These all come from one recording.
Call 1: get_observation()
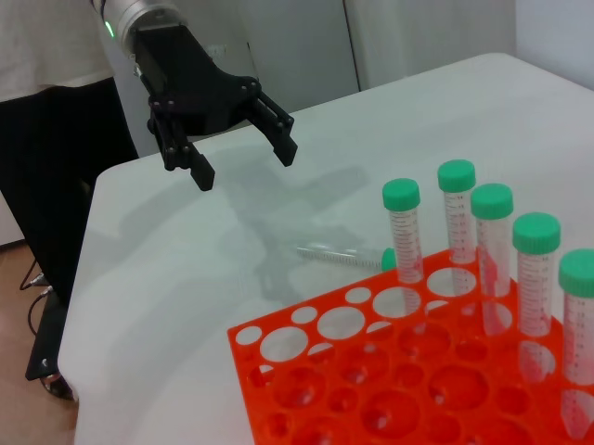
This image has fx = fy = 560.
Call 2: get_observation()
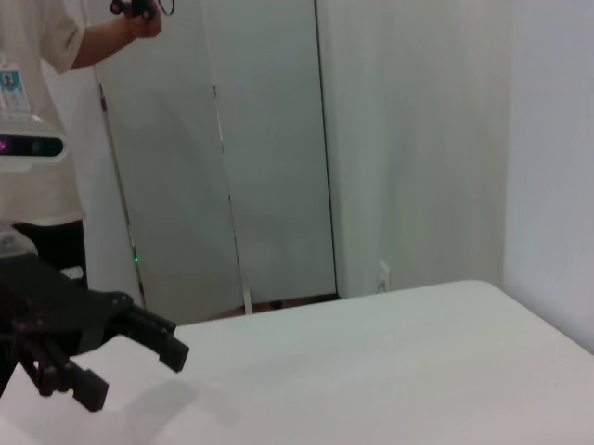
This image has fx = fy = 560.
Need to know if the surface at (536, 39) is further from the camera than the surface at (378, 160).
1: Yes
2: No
2
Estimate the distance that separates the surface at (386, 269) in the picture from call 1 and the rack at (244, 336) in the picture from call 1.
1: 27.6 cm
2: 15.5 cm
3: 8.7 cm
2
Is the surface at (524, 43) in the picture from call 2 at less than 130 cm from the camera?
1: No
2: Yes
2
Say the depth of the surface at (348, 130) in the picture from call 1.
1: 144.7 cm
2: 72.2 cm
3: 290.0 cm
2
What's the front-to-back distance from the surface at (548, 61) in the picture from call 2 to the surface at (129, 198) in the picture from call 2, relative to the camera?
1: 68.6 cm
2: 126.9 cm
2
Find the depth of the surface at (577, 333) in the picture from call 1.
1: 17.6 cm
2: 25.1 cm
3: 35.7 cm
2
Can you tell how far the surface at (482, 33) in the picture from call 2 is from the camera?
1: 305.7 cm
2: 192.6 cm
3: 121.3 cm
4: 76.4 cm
4
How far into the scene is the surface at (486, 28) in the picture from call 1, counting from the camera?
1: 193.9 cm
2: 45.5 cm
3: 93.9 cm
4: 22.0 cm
3
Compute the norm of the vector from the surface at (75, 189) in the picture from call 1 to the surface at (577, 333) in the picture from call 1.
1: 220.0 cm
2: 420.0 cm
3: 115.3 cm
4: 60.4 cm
3
